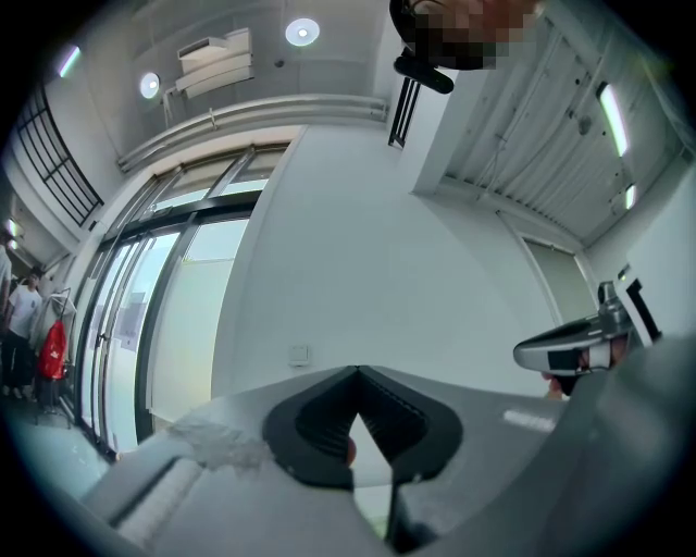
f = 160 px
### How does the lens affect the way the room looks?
The wide fisheye lens bends straight lines into curves and leaves the corners dark.

### The plain white wall at [358, 272]: more than 0.41 meters from the lens or not? True or false?
true

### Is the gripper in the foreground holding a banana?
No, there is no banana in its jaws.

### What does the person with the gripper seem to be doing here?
Holding up or testing a gripper

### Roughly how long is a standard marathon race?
A marathon is about 42.2 kilometres, or 26.2 miles, long.

